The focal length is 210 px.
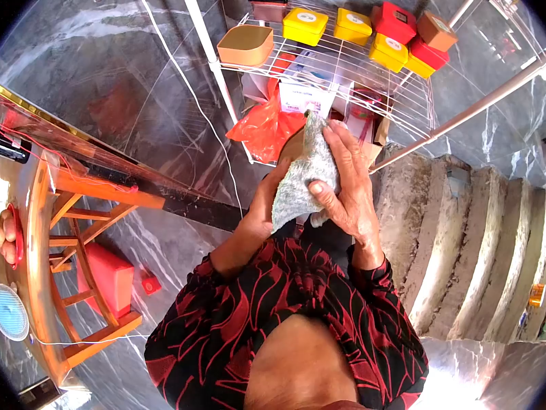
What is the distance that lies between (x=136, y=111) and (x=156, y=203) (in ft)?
2.83

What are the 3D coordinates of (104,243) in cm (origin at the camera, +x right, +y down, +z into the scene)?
(-122.2, 27.4, 113.8)

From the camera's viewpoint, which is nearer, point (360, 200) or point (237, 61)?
point (360, 200)

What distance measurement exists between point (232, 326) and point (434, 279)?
3.938 feet

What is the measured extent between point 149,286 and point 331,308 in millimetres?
1251

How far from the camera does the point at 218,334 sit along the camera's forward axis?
197 mm

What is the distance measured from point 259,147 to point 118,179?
128.4cm

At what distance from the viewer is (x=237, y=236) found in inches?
13.47

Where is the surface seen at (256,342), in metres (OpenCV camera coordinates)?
(-0.018, 0.145, 0.187)

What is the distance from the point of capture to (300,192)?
0.26m

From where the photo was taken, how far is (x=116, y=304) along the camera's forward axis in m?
0.97

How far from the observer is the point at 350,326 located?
22.8cm

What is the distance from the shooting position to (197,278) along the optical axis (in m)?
0.35

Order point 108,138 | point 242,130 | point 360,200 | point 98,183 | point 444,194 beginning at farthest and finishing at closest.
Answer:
1. point 444,194
2. point 98,183
3. point 242,130
4. point 108,138
5. point 360,200

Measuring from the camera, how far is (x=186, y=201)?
1194 millimetres

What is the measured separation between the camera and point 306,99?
0.48 meters

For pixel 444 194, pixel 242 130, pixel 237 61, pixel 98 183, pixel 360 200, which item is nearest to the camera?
pixel 360 200

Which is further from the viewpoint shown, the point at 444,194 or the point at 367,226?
the point at 444,194

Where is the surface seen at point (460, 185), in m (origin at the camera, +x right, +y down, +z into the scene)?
(1.174, -0.123, 0.917)

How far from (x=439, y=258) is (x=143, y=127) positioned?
1.43 meters

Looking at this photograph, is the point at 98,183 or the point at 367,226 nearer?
the point at 367,226

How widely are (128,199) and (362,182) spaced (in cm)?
96.9

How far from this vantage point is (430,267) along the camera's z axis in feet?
2.91
